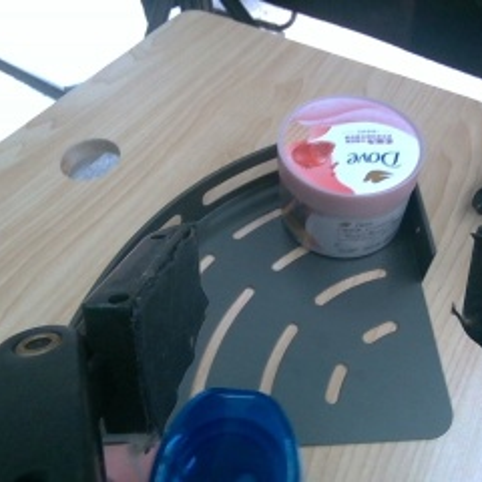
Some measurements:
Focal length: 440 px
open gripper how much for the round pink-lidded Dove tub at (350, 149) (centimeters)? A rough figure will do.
Around 9cm.
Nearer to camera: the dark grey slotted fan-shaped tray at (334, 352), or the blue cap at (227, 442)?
The blue cap.
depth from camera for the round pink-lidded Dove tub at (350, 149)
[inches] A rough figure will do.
Around 11in.
